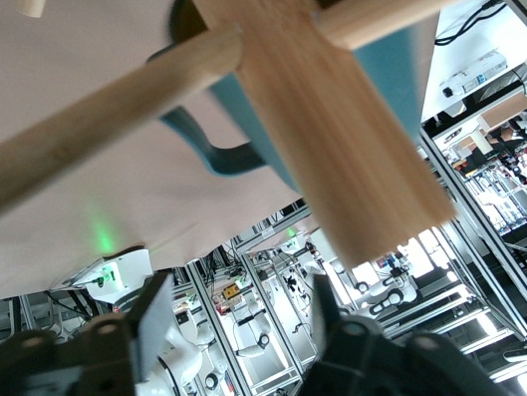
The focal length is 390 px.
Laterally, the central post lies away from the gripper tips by 1.5 centimeters to the right.
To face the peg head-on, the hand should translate 2.1 centimeters to the left and 7.5 centimeters up.
